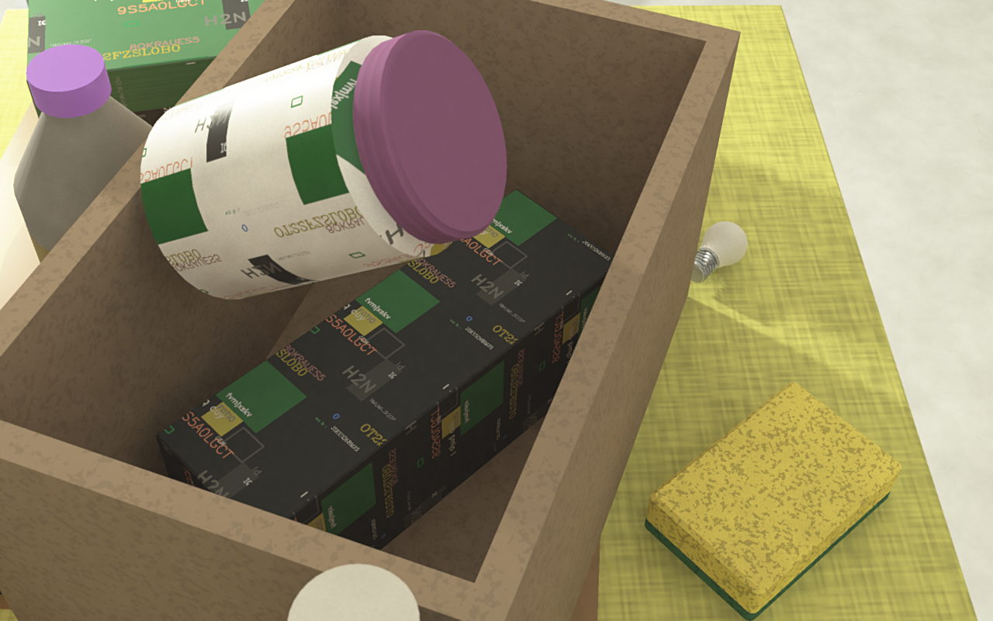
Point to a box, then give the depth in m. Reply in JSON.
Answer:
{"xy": [402, 383], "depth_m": 0.517}

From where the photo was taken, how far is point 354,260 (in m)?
0.431

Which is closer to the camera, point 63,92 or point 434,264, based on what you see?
point 63,92

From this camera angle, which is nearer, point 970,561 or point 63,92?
point 63,92

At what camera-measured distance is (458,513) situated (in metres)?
0.563

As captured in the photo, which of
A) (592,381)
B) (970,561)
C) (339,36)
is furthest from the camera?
(970,561)

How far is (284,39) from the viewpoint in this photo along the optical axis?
54.0cm

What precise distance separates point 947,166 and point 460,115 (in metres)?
1.492

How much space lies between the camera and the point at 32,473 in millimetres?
379

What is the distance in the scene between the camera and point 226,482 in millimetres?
483

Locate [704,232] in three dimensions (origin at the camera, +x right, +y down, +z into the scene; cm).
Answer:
(11.7, -4.4, 69.1)

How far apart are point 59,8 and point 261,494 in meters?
0.353

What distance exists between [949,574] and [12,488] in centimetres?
39.5

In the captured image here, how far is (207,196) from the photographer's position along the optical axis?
432mm

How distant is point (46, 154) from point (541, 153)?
0.231 m

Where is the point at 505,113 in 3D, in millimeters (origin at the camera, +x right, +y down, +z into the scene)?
(4, -95, 595)

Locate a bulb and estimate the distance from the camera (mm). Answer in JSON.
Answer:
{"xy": [719, 249], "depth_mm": 655}

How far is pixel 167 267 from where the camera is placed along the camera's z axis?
497 millimetres

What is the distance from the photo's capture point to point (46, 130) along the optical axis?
495 millimetres
